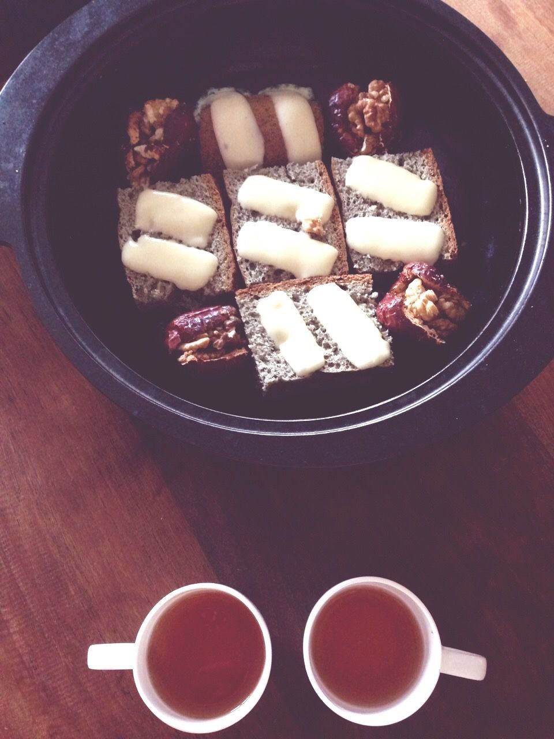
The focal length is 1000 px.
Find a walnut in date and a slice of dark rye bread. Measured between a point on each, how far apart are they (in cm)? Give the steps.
Walnut in date: pixel (422, 305), depth ≈ 57.3 cm
Slice of dark rye bread: pixel (298, 294), depth ≈ 59.3 cm
Difference across the image ≈ 7.1 cm
Depth difference = 59.3 − 57.3 = 2.0 cm
Total distance = √(difference across the image² + depth difference²) = √(7.1² + 2.0²) = 7.4 cm
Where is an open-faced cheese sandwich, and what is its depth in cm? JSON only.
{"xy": [313, 328], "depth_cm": 59.0}
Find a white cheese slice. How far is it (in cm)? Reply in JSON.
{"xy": [285, 249], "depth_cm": 59.5}
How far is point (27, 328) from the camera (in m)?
0.60
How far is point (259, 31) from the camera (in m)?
0.60
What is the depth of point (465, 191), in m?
0.61
